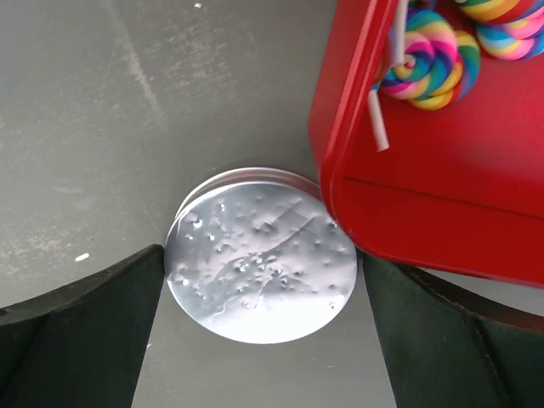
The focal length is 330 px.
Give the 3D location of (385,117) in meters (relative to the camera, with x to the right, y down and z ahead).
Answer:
(0.042, -0.033, 0.122)

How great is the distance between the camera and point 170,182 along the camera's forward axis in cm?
14.0

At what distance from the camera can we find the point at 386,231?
0.10 meters

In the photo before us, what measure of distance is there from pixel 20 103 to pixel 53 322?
101 millimetres

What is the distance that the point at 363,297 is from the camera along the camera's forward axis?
0.16 metres

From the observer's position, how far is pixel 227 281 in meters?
0.14

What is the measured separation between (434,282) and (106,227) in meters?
0.14

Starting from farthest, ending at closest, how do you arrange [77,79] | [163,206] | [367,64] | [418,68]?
[163,206]
[77,79]
[418,68]
[367,64]

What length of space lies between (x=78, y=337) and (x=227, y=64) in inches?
3.81

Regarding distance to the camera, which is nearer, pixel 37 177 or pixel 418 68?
pixel 418 68

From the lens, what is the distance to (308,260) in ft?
0.46

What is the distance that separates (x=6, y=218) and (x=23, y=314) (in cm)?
10.5

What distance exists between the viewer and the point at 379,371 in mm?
183

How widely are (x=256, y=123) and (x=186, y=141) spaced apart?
0.094ft

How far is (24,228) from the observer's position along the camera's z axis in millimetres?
152

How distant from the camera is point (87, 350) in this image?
0.08 m

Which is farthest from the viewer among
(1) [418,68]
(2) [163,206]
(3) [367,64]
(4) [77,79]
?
(2) [163,206]

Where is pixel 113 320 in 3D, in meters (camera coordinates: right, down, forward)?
(-0.047, 0.034, 0.098)

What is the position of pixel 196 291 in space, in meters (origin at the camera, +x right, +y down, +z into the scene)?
(-0.033, 0.038, 0.148)

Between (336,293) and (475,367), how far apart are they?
3.19 inches

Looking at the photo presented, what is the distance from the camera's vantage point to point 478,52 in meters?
0.11

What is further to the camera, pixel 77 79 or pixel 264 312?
pixel 264 312

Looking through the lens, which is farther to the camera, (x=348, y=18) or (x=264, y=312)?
(x=264, y=312)
